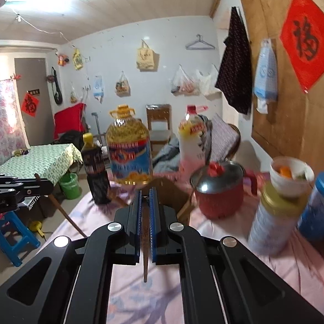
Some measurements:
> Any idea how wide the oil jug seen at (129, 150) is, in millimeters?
Somewhere near 161 mm.
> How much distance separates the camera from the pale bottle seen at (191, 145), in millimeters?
That's 562 mm.
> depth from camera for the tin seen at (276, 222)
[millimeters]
Looks like 270 mm.
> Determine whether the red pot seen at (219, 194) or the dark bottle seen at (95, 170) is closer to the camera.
The red pot is nearer the lens.
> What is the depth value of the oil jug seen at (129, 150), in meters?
Its depth is about 0.600 m.
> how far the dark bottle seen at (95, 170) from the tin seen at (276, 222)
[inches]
I'd say 22.0 in.
